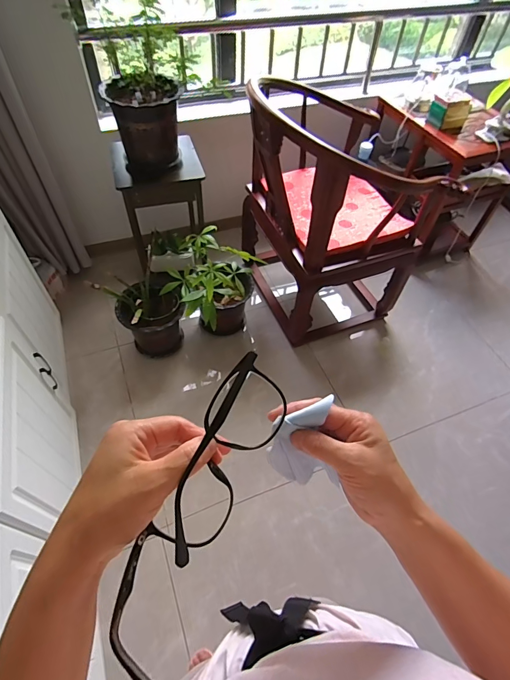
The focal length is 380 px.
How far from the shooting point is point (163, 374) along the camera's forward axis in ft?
5.330

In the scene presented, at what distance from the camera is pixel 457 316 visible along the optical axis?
6.222 feet

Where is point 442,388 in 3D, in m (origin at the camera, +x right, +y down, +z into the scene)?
(0.806, 0.207, 1.620)

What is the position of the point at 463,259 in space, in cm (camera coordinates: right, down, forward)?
(118.7, -45.8, 214.5)

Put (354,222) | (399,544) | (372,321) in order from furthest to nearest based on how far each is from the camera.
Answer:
1. (372,321)
2. (354,222)
3. (399,544)

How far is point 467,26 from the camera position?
1784mm

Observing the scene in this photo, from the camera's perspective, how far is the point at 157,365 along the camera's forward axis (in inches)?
64.68

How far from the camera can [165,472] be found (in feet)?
0.789

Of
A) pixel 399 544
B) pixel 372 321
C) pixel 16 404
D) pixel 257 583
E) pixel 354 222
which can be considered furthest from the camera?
pixel 372 321

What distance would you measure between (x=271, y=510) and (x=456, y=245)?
1765 mm

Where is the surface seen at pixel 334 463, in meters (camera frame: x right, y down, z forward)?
(0.062, 0.096, 0.293)

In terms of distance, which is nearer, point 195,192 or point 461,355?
point 195,192

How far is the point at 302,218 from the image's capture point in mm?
1451

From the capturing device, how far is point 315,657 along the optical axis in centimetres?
31.3

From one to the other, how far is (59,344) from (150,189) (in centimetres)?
70.7

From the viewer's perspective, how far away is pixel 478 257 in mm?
2402

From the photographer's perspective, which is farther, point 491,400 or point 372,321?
point 372,321

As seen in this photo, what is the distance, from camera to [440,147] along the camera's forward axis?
1577 mm

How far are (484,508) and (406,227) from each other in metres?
1.076

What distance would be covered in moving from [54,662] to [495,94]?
82.30 inches

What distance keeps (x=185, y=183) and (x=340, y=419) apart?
53.92 inches

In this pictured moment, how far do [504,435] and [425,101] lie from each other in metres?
1.467
